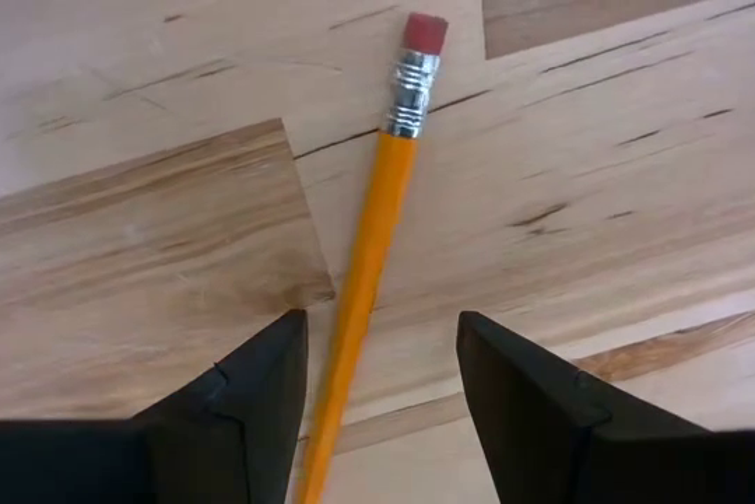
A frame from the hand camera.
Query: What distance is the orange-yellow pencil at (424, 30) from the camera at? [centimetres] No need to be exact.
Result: 8
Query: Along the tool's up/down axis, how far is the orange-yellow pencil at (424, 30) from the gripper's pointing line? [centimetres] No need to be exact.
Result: 7 up
